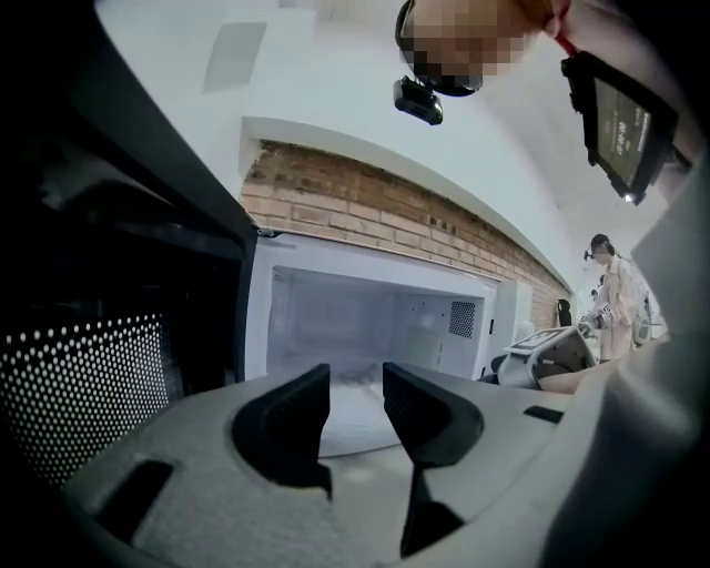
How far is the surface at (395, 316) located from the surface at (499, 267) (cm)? My estimate is 88.3 cm.
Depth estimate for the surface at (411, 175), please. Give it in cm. Roughly 54.4 cm from the viewpoint.
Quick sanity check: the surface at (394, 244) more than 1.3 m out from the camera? no
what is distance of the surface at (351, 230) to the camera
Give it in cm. About 54.0 cm from the camera.
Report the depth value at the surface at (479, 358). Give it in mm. About 212 mm.
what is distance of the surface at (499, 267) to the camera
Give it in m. About 0.836 m.
